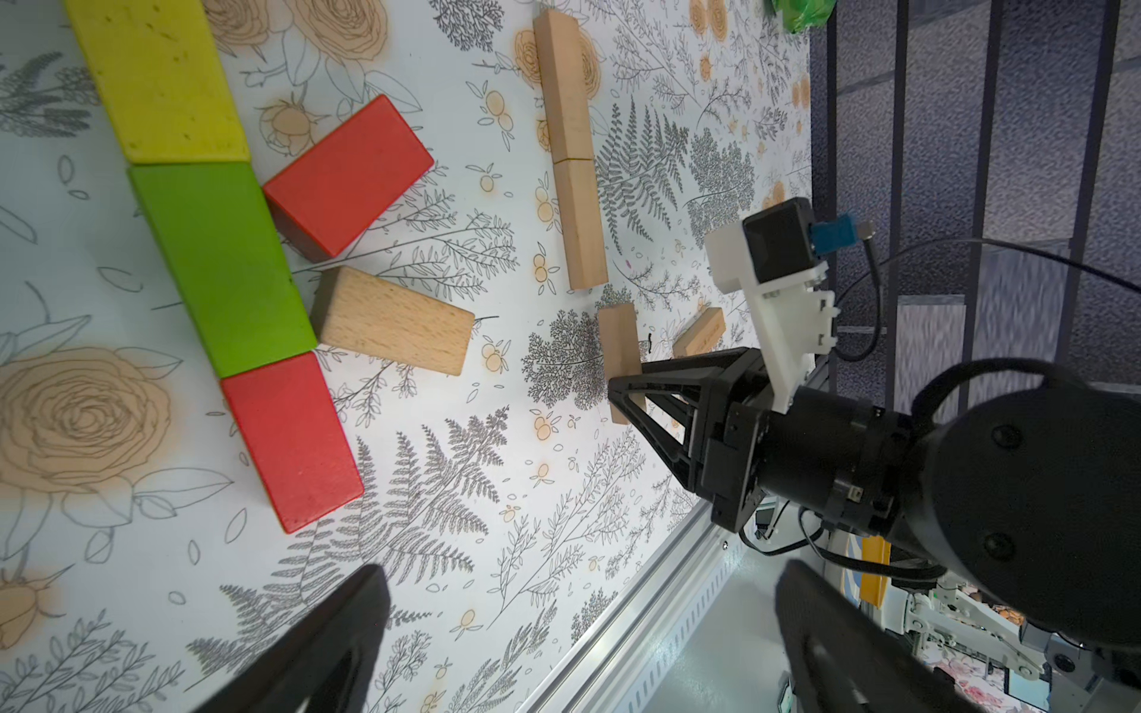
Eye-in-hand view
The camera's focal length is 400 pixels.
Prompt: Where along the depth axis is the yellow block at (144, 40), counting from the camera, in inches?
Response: 4.4 in

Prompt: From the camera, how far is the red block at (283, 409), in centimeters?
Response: 14.0 cm

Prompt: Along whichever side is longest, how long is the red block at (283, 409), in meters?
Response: 0.056 m

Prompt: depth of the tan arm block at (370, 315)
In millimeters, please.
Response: 158 mm

